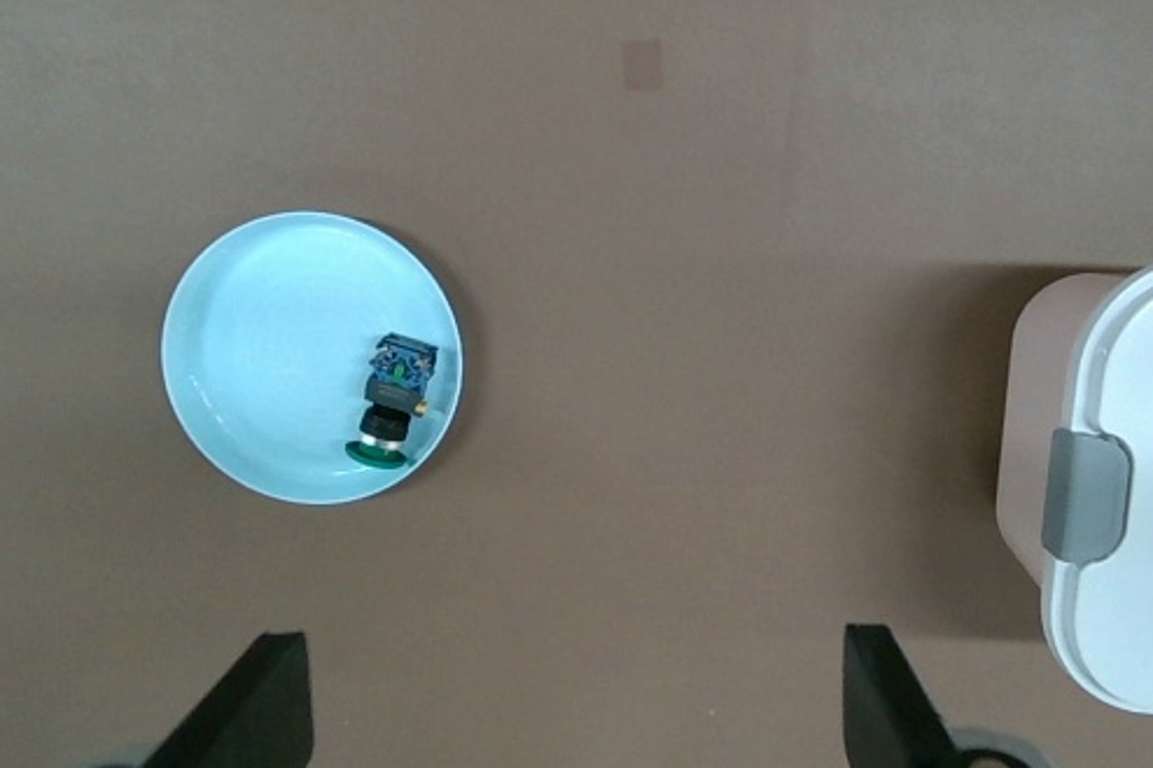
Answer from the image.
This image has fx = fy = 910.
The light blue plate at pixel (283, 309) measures 185mm across.
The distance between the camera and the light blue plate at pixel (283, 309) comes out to 570mm.
